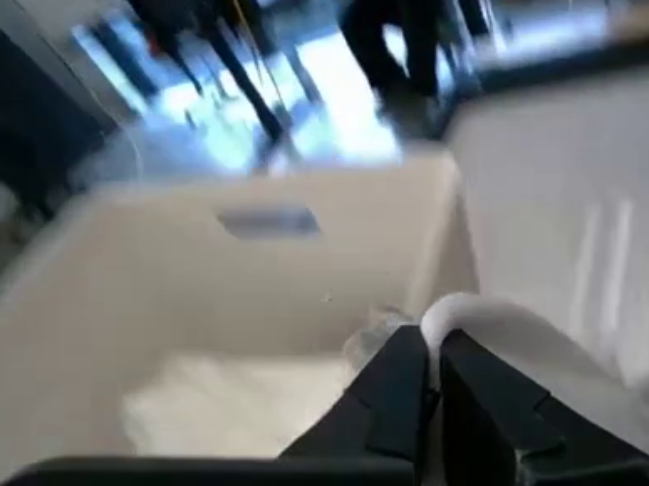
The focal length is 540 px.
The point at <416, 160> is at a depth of 28 centimeters.
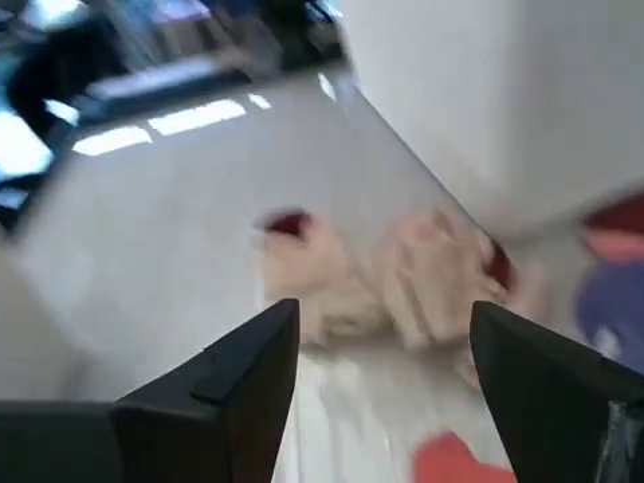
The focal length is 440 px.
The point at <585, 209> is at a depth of 33 centimeters.
